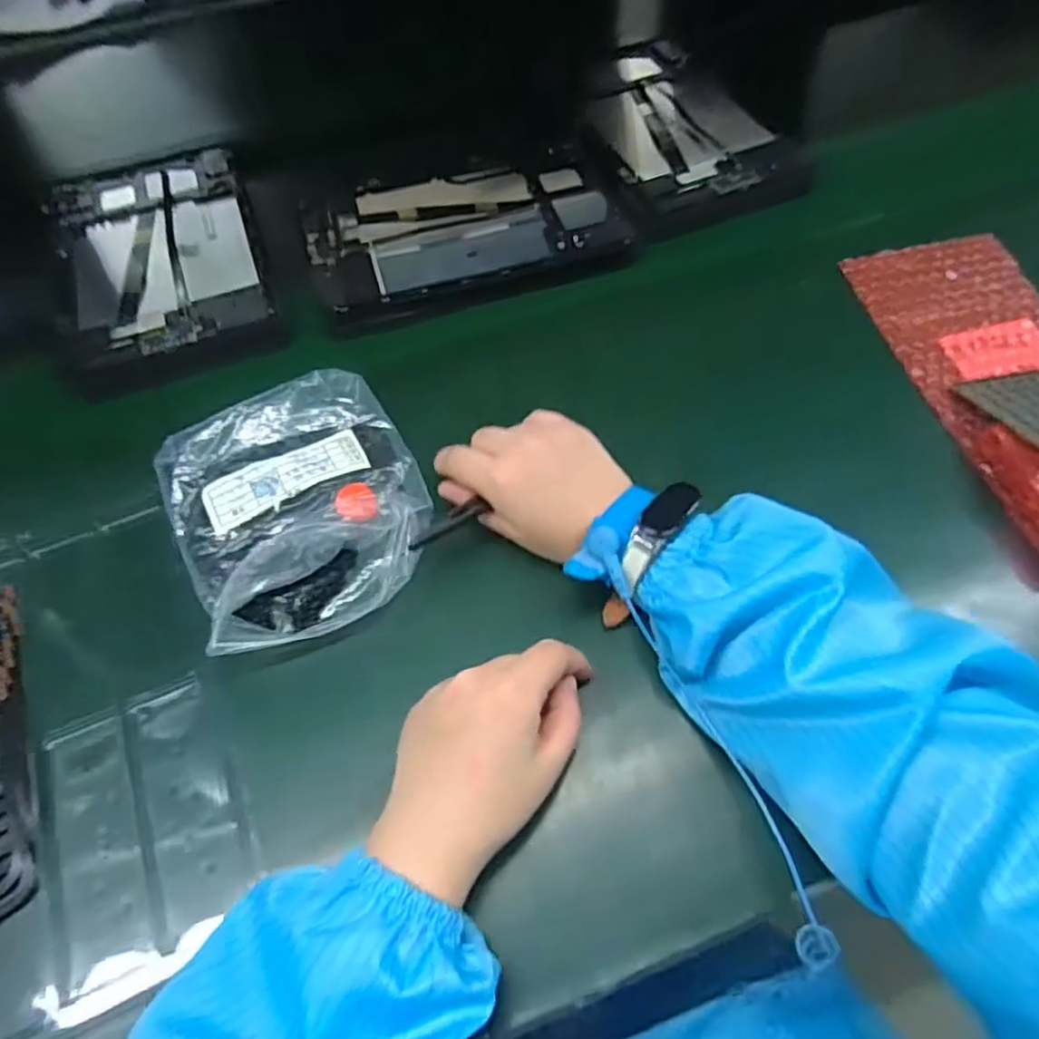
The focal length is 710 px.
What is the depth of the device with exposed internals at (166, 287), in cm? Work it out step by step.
Opposite edges: (57, 295), (262, 245)
Actual size ≈ 16.1 cm
Apparent size = sqrt((262 - 57)^2 + (295 - 245)^2) = 211 px
Depth = focal length * actual size / apparent size = 710 * 16.1 / 211 = 54.2 cm
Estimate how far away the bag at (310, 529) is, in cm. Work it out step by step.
Opposite edges: (182, 561), (417, 463)
Actual size ≈ 15.1 cm
Apparent size = sqrt((417 - 182)^2 + (561 - 463)^2) = 255 px
Depth = focal length * actual size / apparent size = 710 * 15.1 / 255 = 42.0 cm
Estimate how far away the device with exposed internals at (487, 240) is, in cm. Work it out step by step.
Opposite edges: (312, 273), (616, 204)
Actual size ≈ 24.1 cm
Apparent size = sqrt((616 - 312)^2 + (273 - 204)^2) = 312 px
Depth = focal length * actual size / apparent size = 710 * 24.1 / 312 = 54.8 cm
